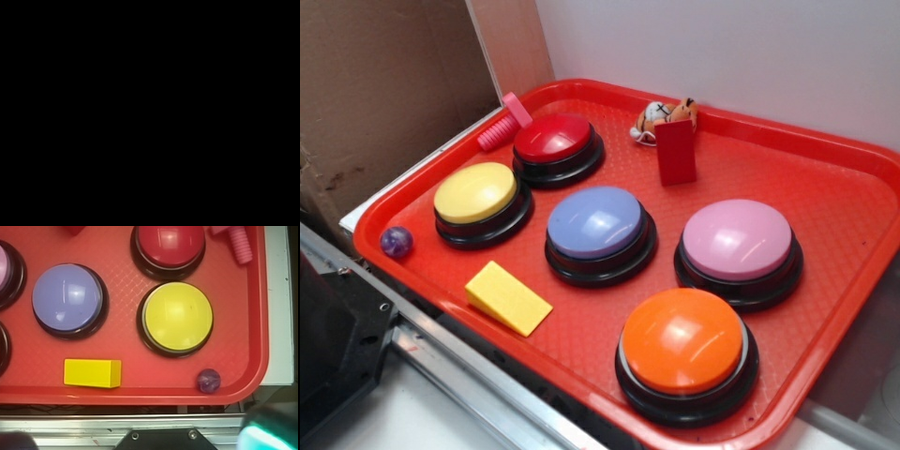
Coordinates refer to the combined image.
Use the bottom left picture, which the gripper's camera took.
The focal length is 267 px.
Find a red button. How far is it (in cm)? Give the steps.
Location: (168, 235)
Endpoints: (138, 242), (203, 229)
Span in the image = √((203 - 138)² + (242 - 229)²) = 66 px
Real span ≈ 7.2 cm
Distance from the camera = focal length · real span / span in the image = 267 · 7.2 / 66 = 29.1 cm
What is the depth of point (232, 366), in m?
0.306
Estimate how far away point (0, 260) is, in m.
0.280
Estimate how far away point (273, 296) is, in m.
0.315
